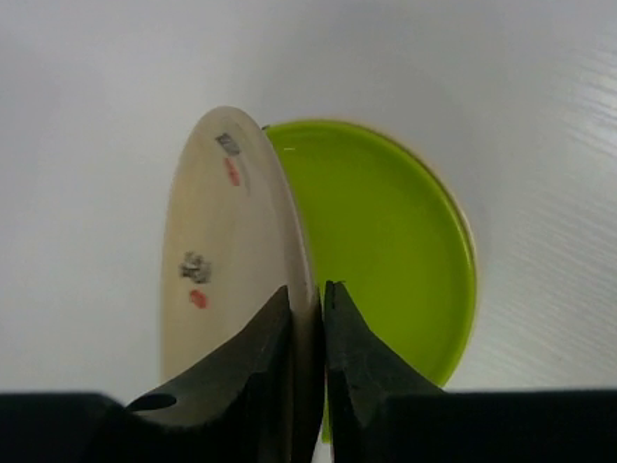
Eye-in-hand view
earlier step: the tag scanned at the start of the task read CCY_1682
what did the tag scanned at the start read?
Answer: CCY_1682
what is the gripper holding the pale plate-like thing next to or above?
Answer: it's holding it over a round green plate-like object.
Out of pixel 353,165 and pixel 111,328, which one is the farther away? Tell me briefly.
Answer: pixel 111,328
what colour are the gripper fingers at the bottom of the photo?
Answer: the gripper fingers are black.
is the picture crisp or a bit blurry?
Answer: it's a bit blurry and soft overall.
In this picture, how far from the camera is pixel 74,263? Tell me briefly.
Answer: Estimated at 13.0 inches.
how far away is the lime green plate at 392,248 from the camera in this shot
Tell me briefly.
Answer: Roughly 9.9 inches.
